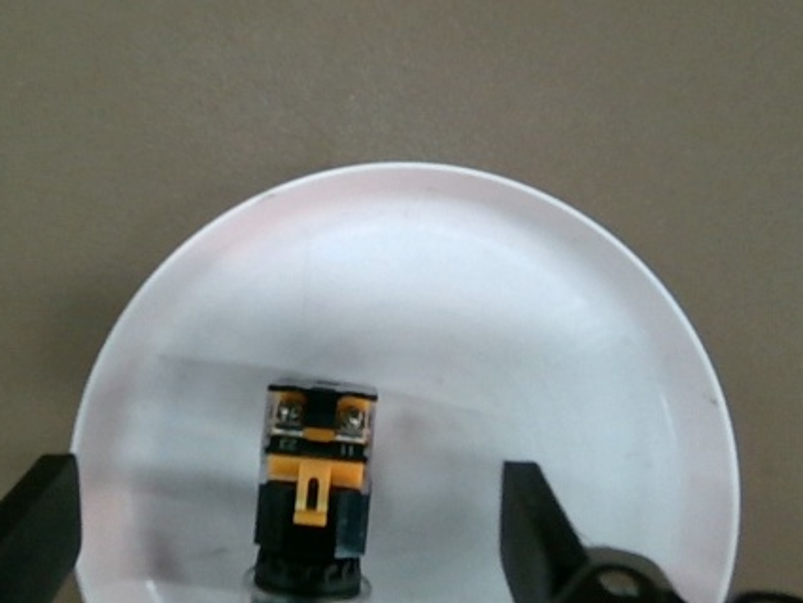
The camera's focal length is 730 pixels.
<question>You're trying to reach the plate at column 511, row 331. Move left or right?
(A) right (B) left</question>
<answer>A</answer>
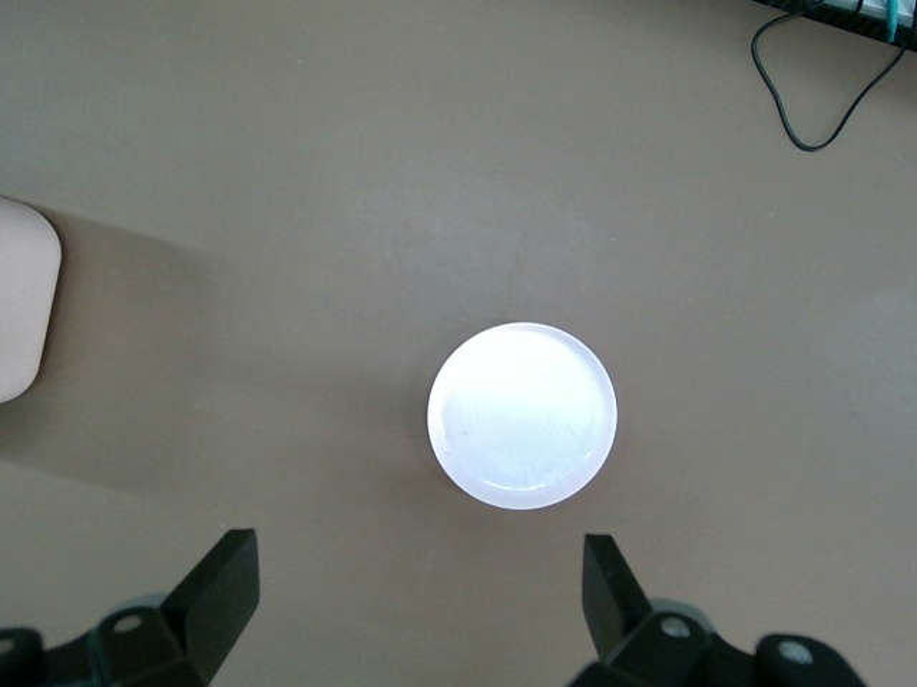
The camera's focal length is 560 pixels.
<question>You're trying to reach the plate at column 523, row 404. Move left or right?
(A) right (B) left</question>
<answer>A</answer>
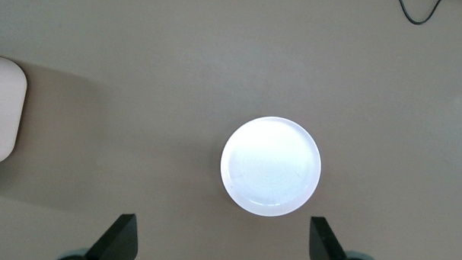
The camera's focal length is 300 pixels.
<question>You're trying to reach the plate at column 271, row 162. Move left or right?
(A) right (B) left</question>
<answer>A</answer>
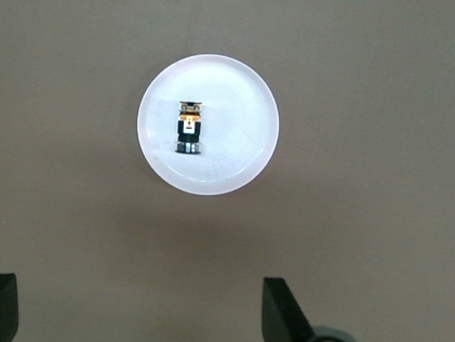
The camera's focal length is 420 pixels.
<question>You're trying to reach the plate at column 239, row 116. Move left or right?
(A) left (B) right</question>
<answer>B</answer>
